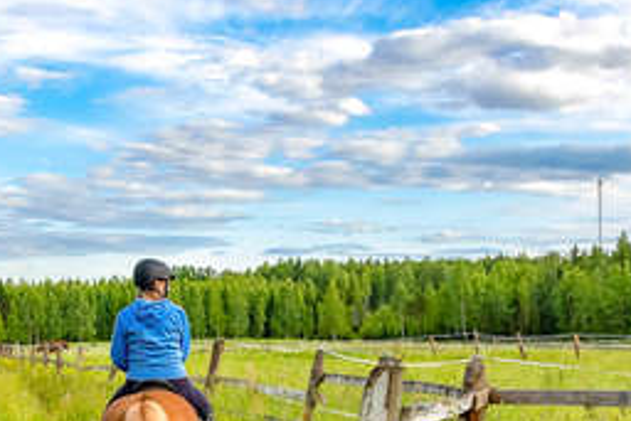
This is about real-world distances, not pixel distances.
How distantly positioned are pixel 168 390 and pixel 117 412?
1.34 ft

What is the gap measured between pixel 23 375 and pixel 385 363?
2611cm

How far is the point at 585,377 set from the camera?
73.7 ft

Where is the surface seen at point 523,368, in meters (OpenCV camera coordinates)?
(7.15, 5.42, 26.98)

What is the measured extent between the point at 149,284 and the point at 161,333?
0.42 metres

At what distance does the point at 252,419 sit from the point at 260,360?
25252 mm

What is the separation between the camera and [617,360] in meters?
28.5

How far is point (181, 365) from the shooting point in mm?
6095

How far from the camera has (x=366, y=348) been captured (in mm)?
48050

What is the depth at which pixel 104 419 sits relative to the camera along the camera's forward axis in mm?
5661

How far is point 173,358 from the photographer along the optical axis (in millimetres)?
5920

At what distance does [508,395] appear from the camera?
6.34 m

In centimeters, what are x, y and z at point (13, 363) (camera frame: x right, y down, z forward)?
(-1396, 721, 3909)

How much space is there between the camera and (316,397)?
10633 mm

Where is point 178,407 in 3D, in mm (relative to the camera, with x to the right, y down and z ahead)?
(-928, 1368, 5651)

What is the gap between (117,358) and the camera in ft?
19.9

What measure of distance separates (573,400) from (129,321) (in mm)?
3463

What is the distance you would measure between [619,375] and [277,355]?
23.2 metres
